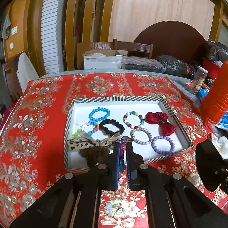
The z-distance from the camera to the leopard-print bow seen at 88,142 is 219 millimetres.
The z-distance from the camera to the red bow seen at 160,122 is 324 millimetres.
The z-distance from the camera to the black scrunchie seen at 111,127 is 309 millimetres.
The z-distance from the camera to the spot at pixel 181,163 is 233 millimetres.
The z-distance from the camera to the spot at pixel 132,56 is 810 millimetres.
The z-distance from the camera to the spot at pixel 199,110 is 379 millimetres.
